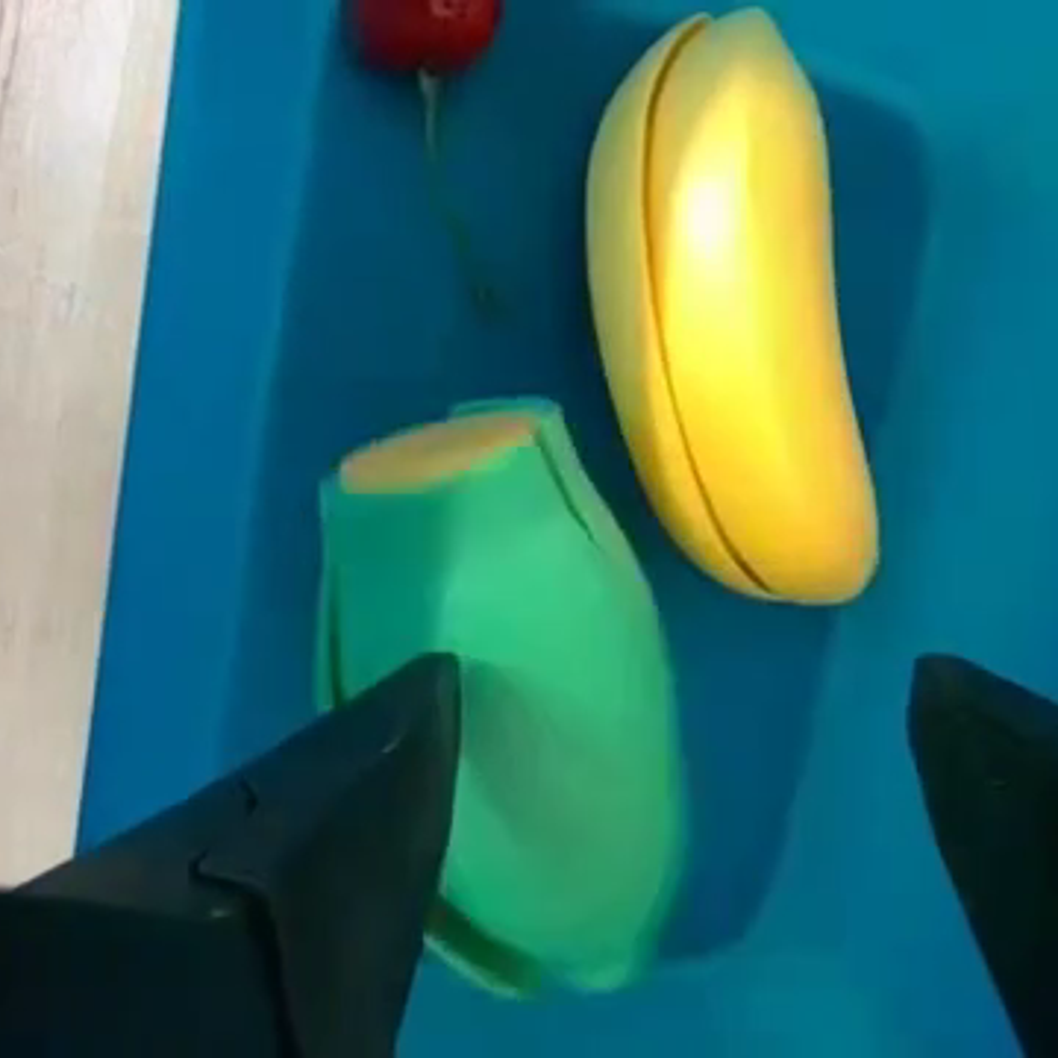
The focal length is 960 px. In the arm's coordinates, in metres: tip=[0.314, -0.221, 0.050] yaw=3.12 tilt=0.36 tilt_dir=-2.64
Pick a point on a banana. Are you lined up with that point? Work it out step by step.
Banana: pixel (706, 177)
Going straight down, the gripper lands at: (666, 671)
Gap right in the picture ≈ 0.011 m
Gap up in the picture ≈ 0.063 m
Picture right, in the arm's axes = (cos(yaw), sin(yaw)) = (cos(3.12), sin(3.12)) = (-1.000, 0.022)
Picture up, in the arm's axes = (-sin(yaw), cos(yaw)) = (-0.022, -1.000)
Move = gap right · picture right + gap up · picture up = 0.011 · (-1.000, 0.022) + 0.063 · (-0.022, -1.000) = (-0.012, -0.063) m
Goal = tip + move = (0.314, -0.221) + (-0.012, -0.063) = (0.302, -0.284) m
Length of the move = √((-0.012)² + (-0.063)²) = 0.064 m
Lined up (within 0.02 m)? 0.064 ≥ 0.02, so no
